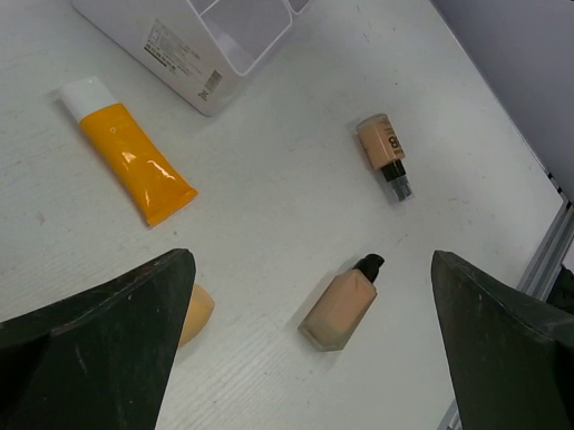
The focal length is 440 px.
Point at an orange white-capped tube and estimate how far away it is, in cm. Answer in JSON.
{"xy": [134, 162], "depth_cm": 32.0}
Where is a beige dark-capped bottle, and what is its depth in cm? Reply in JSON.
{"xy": [343, 305], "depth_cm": 36.6}
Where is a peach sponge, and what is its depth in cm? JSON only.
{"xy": [196, 313], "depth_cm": 29.5}
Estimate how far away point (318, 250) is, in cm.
40.6
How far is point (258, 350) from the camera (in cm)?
34.4
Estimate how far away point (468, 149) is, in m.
0.594
